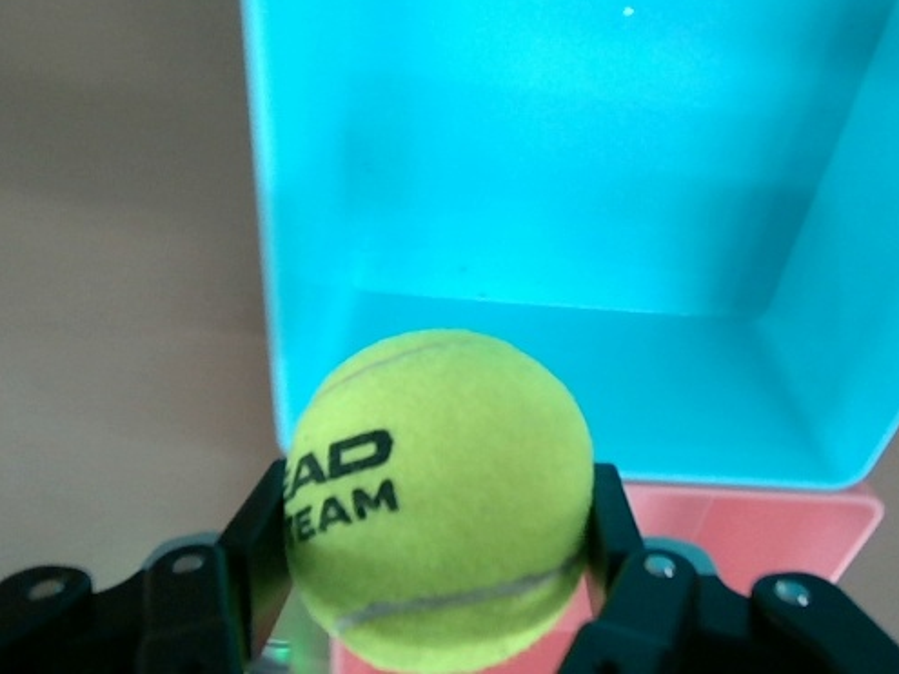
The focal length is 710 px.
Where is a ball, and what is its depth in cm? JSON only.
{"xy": [440, 493], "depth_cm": 11.4}
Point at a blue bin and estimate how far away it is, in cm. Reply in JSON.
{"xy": [854, 238], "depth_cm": 30.2}
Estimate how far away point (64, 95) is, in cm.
29.0
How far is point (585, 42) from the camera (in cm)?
28.8
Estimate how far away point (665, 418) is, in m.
0.312
